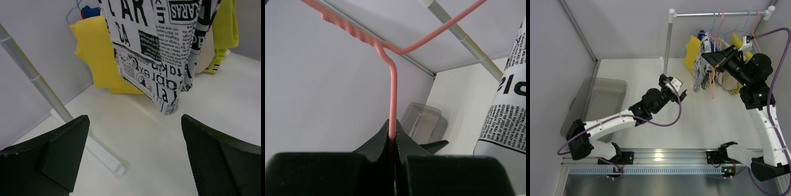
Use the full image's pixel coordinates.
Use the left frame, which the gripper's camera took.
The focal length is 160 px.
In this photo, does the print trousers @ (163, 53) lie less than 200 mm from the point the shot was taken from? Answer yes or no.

no

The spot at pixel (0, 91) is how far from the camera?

about 483 mm

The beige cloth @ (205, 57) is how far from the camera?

about 497 mm

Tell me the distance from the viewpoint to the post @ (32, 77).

about 314 mm

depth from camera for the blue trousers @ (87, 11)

about 462 mm

